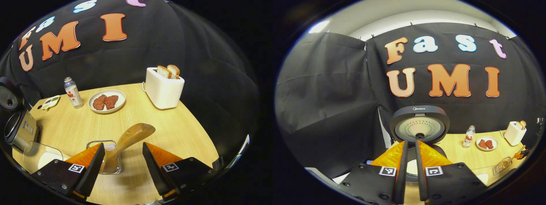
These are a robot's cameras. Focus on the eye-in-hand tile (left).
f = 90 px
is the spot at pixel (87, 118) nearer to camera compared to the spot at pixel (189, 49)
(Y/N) Y
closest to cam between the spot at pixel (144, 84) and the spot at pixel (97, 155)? the spot at pixel (97, 155)
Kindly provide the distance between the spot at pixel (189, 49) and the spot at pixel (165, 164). 79.9 cm
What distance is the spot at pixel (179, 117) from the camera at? 37.0 cm
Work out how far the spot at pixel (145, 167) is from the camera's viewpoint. 19.8 cm
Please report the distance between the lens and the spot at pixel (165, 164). 7.7 cm
